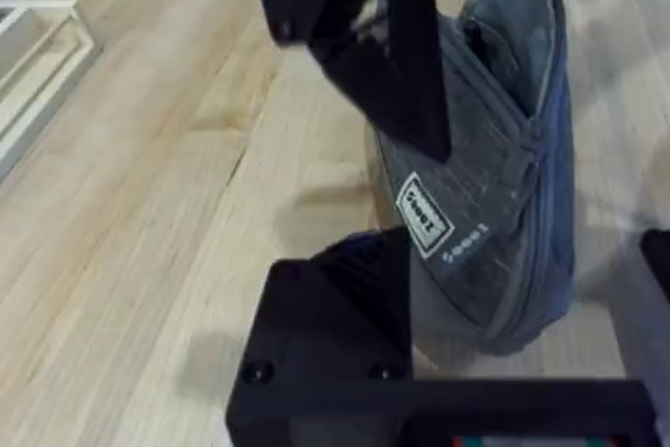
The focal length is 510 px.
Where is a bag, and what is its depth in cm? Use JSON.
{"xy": [482, 204], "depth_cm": 19.7}
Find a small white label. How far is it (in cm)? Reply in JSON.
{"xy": [430, 225], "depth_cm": 21.8}
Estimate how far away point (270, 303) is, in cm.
14.4
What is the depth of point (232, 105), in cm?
36.0
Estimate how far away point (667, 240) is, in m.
0.19
